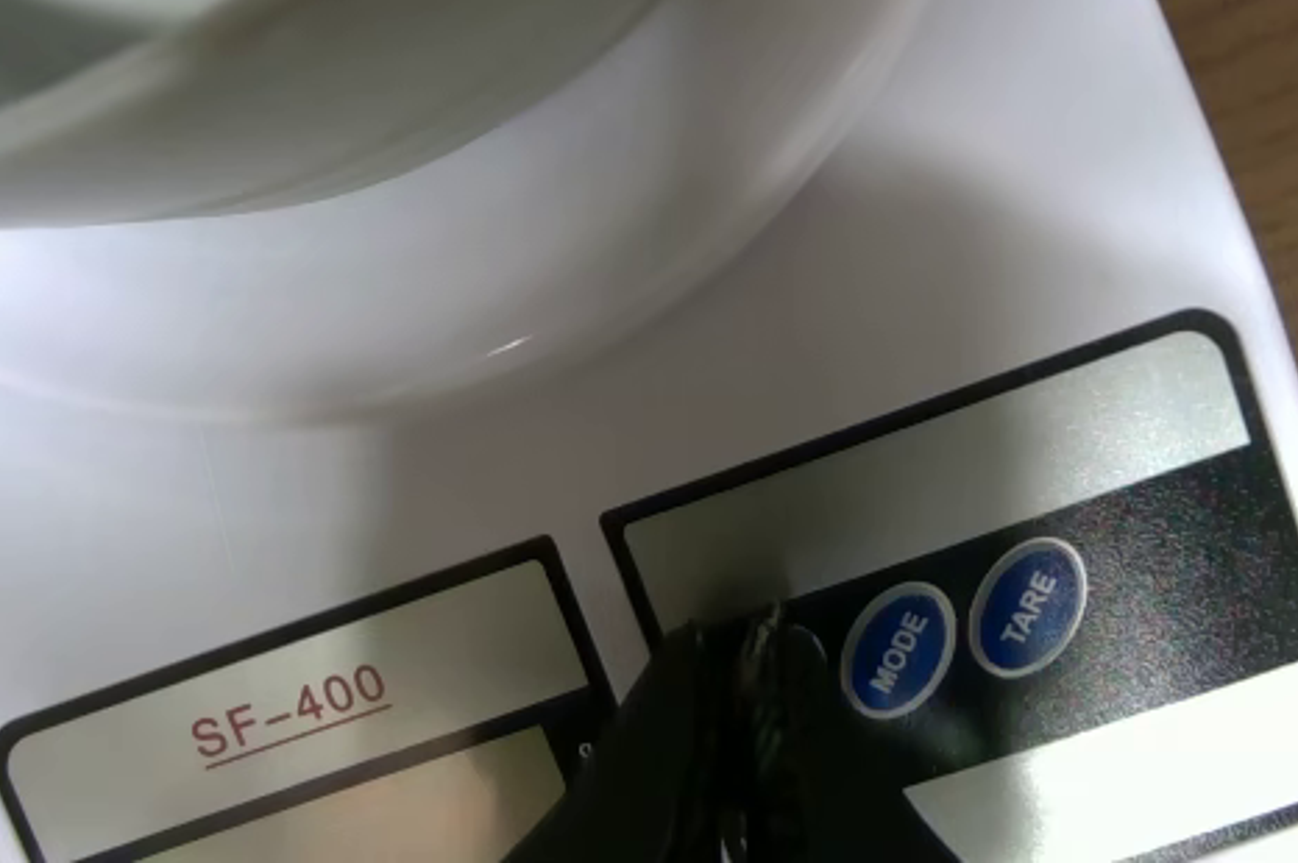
the TARE button @ column 1026, row 611 span across = 1 centimetre.
viewer distance to the scale @ column 282, row 630 = 10 centimetres.
camera depth of the TARE button @ column 1026, row 611 = 9 centimetres.
